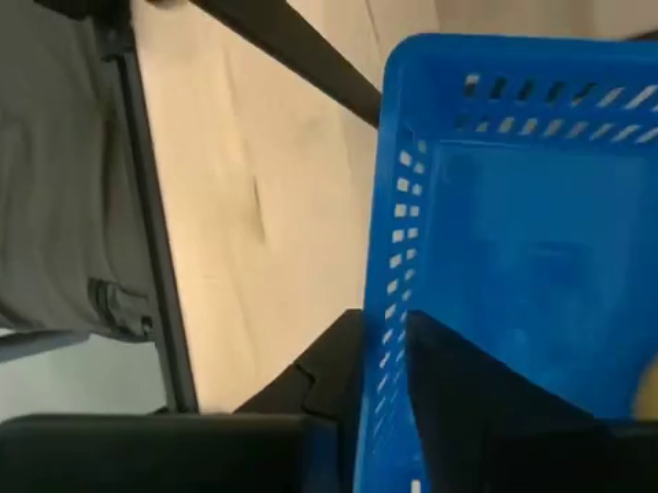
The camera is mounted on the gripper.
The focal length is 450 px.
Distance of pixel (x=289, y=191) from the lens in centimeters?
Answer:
20.1 centimeters
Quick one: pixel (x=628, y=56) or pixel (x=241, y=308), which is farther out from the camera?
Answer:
pixel (x=241, y=308)
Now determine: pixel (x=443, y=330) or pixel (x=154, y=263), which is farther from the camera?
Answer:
pixel (x=154, y=263)
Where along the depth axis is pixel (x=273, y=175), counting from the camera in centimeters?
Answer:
20.4 centimeters
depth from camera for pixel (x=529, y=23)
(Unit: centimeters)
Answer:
15.7 centimeters
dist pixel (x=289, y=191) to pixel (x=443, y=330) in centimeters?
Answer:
12.6 centimeters
